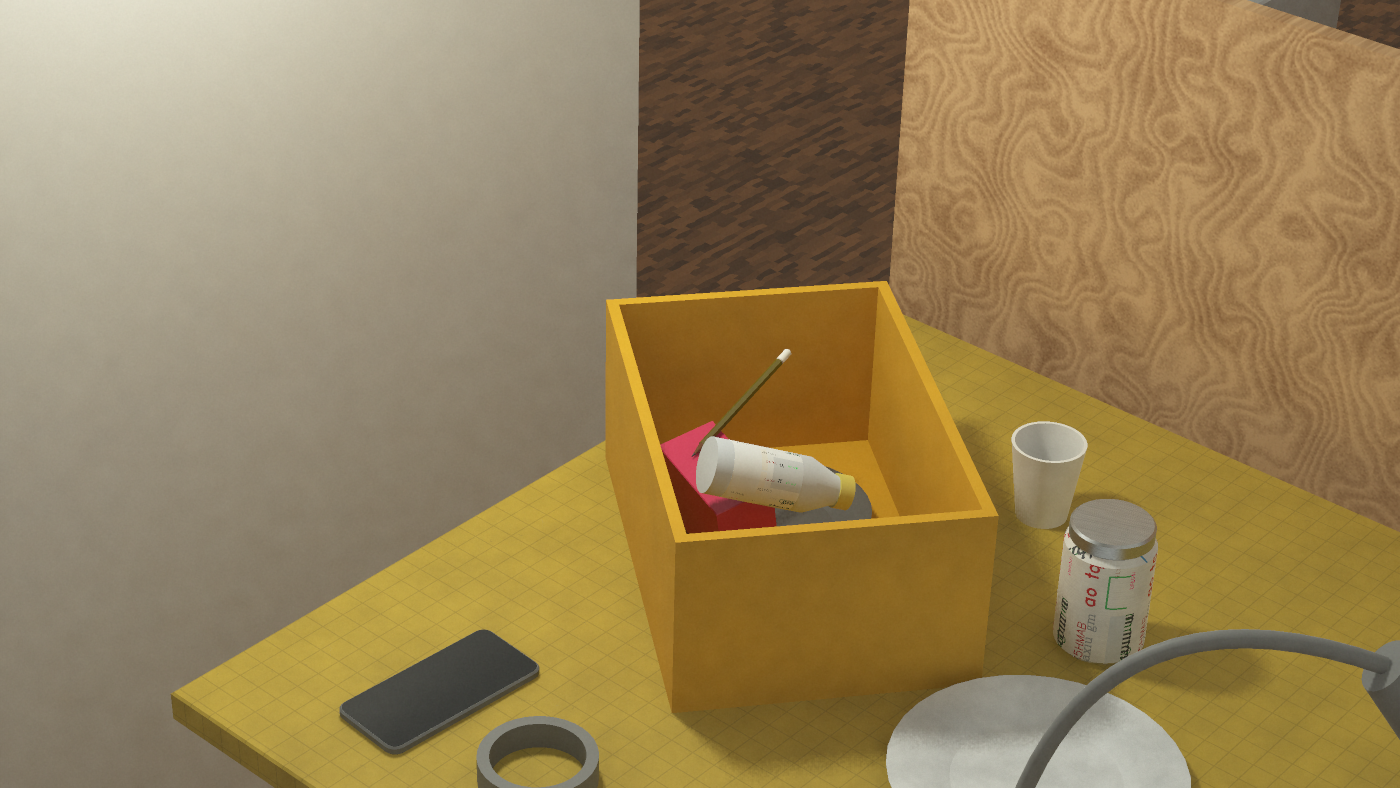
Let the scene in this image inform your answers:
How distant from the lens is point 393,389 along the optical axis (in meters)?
2.65

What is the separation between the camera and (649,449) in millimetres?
2093

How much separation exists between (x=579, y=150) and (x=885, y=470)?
59.0cm

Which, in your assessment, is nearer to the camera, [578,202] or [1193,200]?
[1193,200]

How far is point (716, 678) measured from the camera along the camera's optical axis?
206.2 cm

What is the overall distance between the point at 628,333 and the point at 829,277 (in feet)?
6.27

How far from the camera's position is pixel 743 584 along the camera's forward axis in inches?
79.35

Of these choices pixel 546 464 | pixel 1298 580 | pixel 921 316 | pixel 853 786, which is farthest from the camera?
pixel 546 464

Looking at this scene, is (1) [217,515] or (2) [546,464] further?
(2) [546,464]

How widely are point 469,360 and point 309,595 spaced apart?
301mm

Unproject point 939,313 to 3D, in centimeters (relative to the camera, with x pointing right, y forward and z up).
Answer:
(25.3, 269.4, 8.5)

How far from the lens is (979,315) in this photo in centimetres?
265.7

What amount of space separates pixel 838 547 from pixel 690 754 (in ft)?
0.67

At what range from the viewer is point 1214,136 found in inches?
93.35

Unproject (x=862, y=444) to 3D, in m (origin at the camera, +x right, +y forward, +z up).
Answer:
(0.154, 2.412, -0.048)

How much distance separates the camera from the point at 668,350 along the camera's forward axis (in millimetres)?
2326

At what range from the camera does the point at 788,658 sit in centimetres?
206.4
